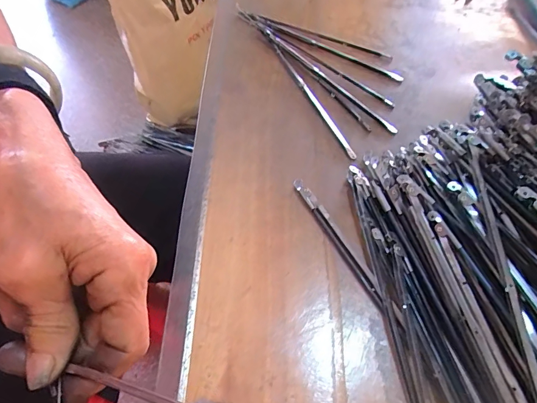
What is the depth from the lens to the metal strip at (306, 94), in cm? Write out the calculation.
Opposite edges: (261, 27), (356, 158)
Actual size parallel to the image plane ≈ 14.7 cm
Size in the image = √((356 − 261)² + (158 − 27)²) = 162 px
Focal length ≈ 390 px
Distance from the camera = focal length × actual size ÷ size in the image = 390 × 14.7 ÷ 162 = 35.4 cm
